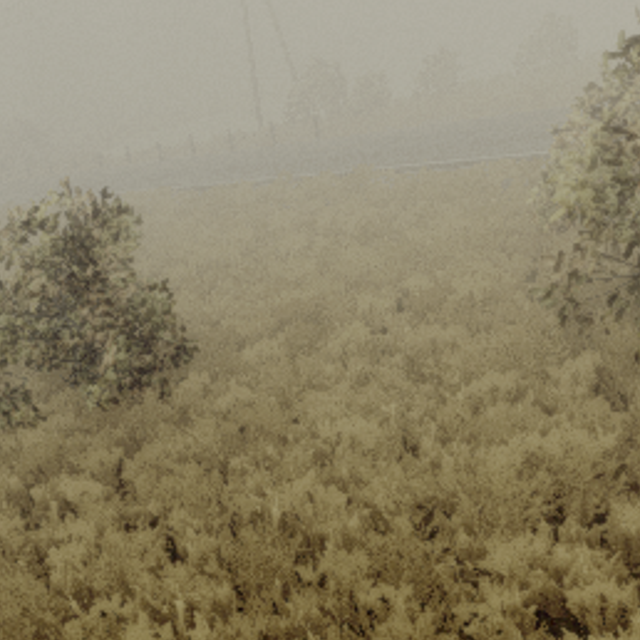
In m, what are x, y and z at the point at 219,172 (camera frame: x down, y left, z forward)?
(-5.32, 3.85, 29.58)

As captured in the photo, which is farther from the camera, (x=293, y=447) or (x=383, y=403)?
(x=383, y=403)

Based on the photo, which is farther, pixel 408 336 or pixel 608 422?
pixel 408 336

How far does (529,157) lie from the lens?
2097 centimetres

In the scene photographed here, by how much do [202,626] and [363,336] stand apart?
5098mm

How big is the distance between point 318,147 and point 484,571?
25059 mm

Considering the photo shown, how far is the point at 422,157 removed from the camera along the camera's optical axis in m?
23.6

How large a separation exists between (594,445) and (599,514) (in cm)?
63

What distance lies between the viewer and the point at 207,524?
711cm

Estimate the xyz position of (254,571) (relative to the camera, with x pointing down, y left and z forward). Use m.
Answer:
(1.96, 0.52, 6.02)

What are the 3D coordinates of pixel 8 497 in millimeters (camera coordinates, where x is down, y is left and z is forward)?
(1942, 3410, 8096)

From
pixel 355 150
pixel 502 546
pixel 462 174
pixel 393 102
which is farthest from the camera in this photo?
pixel 393 102

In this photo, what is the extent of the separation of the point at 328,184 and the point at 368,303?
433 inches

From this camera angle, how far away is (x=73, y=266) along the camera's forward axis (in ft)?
30.1

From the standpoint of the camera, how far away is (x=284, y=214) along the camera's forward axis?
1838cm

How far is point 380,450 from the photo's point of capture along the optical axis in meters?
7.86

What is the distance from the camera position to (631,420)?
797 centimetres

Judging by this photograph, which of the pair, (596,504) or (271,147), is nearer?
(596,504)

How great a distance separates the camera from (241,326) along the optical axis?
12.0 metres

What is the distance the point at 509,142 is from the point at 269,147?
45.0 ft

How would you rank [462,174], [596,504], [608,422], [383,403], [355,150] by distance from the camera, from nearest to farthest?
1. [596,504]
2. [608,422]
3. [383,403]
4. [462,174]
5. [355,150]
